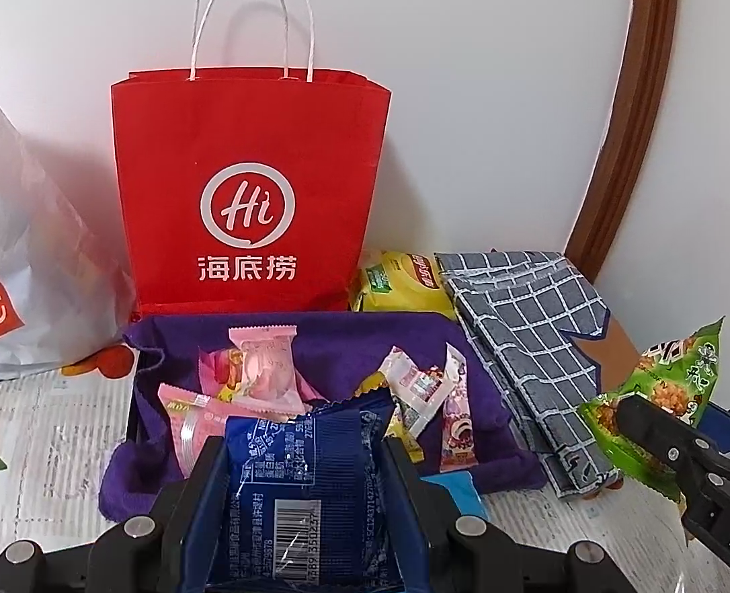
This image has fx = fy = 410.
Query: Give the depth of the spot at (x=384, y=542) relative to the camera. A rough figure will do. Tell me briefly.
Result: Somewhere near 91 mm.
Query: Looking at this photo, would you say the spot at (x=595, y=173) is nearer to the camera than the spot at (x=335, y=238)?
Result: no
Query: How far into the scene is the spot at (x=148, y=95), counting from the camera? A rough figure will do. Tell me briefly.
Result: Looks like 260 mm.
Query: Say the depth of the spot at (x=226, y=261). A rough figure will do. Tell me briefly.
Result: Somewhere near 374 mm.
